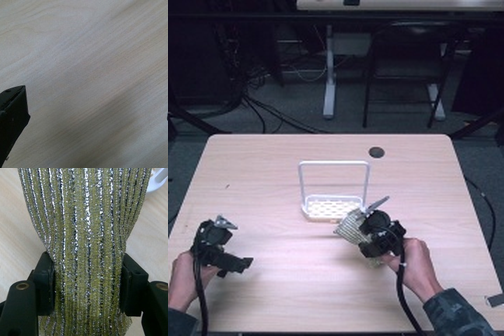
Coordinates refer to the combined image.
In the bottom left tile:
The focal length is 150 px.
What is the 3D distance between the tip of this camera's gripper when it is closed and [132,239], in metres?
0.09

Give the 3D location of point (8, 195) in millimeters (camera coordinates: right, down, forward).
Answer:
(-86, -64, 164)

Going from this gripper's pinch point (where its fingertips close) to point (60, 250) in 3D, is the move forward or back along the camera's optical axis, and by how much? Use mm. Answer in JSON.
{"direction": "back", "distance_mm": 36}

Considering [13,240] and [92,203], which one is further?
[13,240]

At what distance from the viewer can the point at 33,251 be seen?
0.522 feet

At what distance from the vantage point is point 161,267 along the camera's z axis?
176mm

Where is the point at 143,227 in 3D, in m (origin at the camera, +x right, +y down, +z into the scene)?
(0.068, -0.028, 0.181)

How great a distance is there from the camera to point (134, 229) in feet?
0.59

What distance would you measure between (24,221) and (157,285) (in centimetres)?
14.3

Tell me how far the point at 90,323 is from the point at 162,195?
17.7 cm

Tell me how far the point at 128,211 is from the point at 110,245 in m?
0.02

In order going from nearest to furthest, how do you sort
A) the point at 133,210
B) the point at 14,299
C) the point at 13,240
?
1. the point at 14,299
2. the point at 133,210
3. the point at 13,240

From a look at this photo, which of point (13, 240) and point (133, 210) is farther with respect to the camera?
point (13, 240)

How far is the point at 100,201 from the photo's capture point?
0.230ft

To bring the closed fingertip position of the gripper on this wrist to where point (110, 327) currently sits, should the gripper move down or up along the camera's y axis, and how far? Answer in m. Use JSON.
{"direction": "down", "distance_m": 0.034}

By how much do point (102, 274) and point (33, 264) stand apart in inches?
3.96

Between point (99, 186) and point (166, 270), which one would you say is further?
point (166, 270)

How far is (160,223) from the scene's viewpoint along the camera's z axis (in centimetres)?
18.4

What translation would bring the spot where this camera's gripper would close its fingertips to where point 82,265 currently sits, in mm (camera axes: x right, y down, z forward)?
(1, 0, -36)

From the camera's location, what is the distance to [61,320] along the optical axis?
0.268 ft

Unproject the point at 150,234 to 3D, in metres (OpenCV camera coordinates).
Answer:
(0.075, -0.020, 0.180)

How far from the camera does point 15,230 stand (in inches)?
6.29

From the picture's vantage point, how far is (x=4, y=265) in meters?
0.15

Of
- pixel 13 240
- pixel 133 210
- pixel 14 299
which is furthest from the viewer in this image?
pixel 13 240

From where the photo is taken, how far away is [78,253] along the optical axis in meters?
0.07

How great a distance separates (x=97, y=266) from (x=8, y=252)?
0.12m
